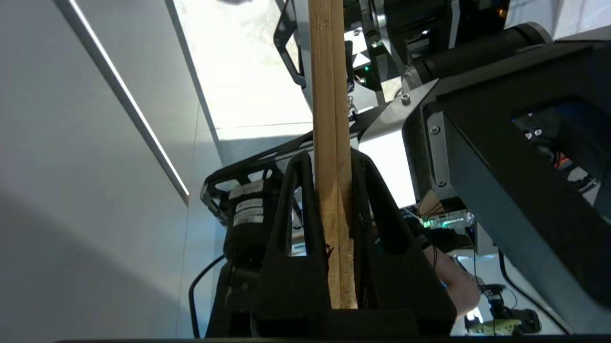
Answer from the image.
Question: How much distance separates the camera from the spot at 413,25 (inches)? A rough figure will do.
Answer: 26 inches

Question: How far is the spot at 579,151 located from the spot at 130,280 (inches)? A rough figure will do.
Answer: 23 inches

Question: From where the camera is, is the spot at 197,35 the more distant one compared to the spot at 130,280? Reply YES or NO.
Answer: YES

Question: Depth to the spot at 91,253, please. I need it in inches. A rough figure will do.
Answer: 14 inches

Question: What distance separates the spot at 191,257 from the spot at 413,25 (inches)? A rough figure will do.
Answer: 29 inches

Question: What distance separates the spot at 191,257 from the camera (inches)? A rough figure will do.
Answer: 29 inches

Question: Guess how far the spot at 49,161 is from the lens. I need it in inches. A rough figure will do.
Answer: 12 inches

